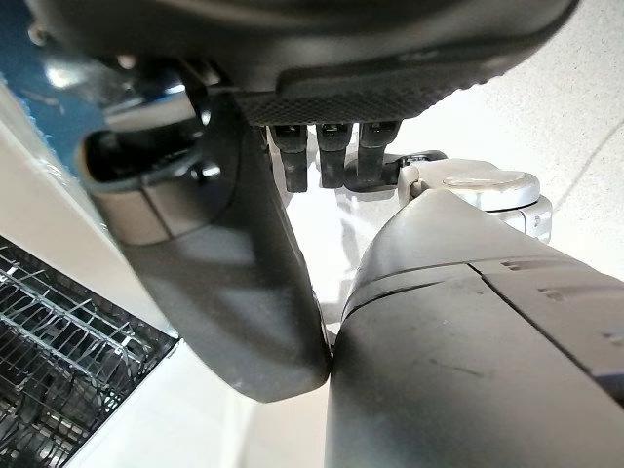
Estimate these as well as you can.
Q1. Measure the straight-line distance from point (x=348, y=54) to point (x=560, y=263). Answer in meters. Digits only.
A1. 0.065

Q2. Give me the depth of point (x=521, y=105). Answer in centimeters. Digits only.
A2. 58.2

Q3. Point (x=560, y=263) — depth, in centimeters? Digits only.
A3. 6.8

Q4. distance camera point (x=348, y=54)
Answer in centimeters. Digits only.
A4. 5.0

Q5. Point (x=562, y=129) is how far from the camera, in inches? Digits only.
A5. 22.9

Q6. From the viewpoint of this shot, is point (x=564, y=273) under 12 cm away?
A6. Yes

